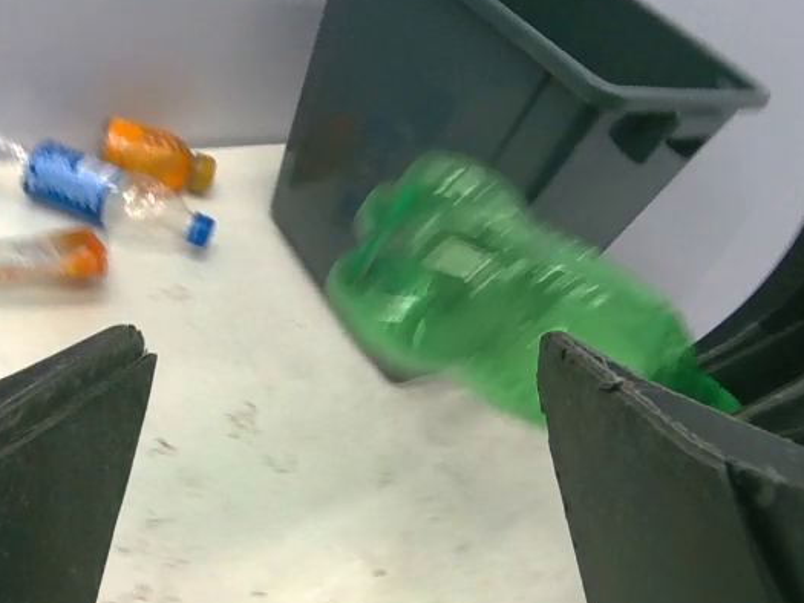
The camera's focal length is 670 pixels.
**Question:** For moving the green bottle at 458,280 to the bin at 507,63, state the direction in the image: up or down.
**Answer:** up

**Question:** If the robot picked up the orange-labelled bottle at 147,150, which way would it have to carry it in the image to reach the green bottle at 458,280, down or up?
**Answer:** down

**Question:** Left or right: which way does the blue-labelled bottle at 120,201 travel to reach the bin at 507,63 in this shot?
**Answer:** right

